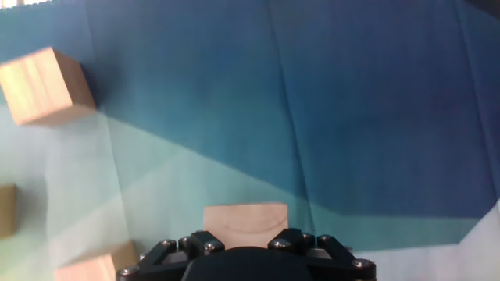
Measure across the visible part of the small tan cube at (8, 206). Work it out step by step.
True span ≈ 5.6 cm
Endpoints: (8, 185), (8, 236)
Span in pixels = 236 - 185 = 51 px
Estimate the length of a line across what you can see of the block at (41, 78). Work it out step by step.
True span ≈ 8.2 cm
Endpoints: (32, 53), (59, 125)
Span in pixels = √((59 - 32)² + (125 - 53)²) = 77 px
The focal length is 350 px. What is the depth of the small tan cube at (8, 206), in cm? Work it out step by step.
Distance = focal length × true span / span in pixels = 350 × 5.6 / 51 = 38.4 cm
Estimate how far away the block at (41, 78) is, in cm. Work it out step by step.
Distance = focal length × true span / span in pixels = 350 × 8.2 / 77 = 37.3 cm
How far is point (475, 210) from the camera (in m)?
0.42
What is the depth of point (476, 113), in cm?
42.0
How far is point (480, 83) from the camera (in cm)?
42.2
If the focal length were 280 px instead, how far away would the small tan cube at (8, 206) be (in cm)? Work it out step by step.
Distance = focal length × true span / span in pixels = 280 × 5.6 / 51 = 30.7 cm
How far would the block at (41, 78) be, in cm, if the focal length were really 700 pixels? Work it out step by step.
Distance = focal length × true span / span in pixels = 700 × 8.2 / 77 = 74.5 cm
